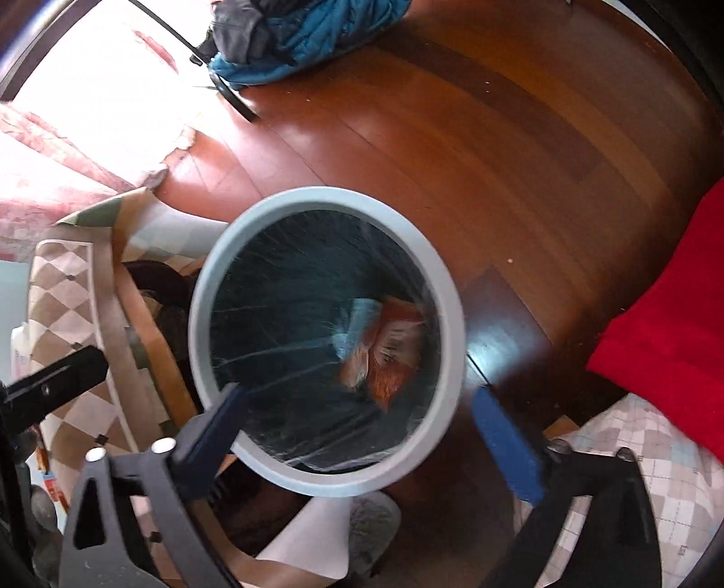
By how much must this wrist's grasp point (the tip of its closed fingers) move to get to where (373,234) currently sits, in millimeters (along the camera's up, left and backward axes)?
(95, -11, -95)

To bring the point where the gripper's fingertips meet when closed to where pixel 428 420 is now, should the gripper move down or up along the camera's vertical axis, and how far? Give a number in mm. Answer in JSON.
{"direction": "down", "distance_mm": 36}

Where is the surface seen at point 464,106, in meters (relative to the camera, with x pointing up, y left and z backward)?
(0.398, -0.211, -0.423)

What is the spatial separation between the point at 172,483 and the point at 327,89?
0.759 meters

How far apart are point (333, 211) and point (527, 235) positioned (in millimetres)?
341

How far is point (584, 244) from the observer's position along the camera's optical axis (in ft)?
1.130

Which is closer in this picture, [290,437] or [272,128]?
[290,437]

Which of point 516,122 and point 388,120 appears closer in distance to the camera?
point 516,122

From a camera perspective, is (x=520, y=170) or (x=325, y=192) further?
(x=520, y=170)

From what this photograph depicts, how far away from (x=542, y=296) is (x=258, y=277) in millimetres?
404

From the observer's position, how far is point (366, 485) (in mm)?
171

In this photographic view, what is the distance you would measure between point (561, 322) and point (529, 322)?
0.191 feet

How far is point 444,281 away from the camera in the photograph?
0.536 feet

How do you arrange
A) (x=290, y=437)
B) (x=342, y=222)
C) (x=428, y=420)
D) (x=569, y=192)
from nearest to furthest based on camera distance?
(x=428, y=420)
(x=342, y=222)
(x=290, y=437)
(x=569, y=192)

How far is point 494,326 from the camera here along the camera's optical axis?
395mm

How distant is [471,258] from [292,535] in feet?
1.536

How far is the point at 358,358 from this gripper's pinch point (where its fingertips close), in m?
0.274

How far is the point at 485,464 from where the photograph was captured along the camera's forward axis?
0.378m

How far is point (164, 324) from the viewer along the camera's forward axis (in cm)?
49.4

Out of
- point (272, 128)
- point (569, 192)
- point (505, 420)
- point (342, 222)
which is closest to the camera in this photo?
point (505, 420)

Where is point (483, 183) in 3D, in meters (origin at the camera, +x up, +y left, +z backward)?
(0.210, -0.213, -0.411)

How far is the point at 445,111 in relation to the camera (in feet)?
1.432

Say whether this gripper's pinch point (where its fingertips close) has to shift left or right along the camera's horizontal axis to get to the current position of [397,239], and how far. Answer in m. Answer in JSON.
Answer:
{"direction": "right", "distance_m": 0.024}

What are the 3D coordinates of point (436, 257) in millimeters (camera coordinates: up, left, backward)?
(30, -48, -165)

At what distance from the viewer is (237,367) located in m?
0.279

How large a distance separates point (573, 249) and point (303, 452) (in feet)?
1.573

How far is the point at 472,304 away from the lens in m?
0.410
